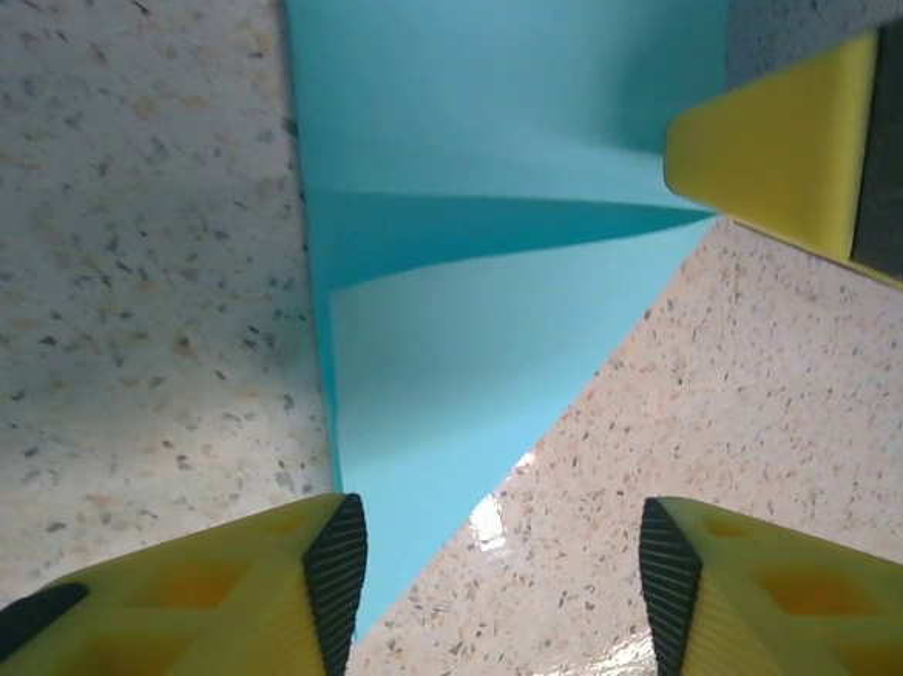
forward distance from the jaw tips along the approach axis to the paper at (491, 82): 0.095 m
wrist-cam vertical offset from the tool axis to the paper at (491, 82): 0.054 m up
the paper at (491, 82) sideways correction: 0.004 m to the left
